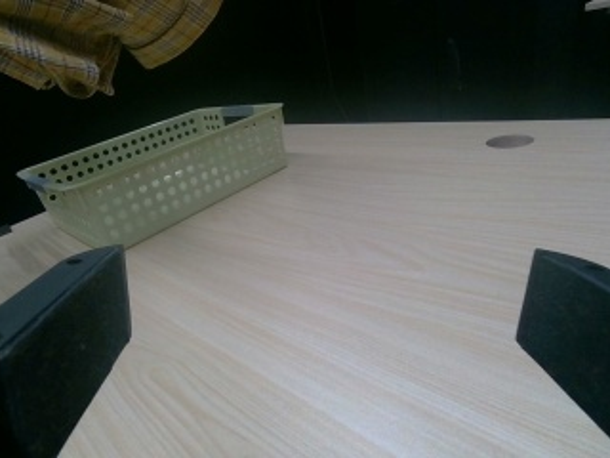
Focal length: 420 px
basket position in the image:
x=164, y=176
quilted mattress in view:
False.
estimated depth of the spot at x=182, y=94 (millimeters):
980
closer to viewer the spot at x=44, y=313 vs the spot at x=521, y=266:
spot at x=44, y=313
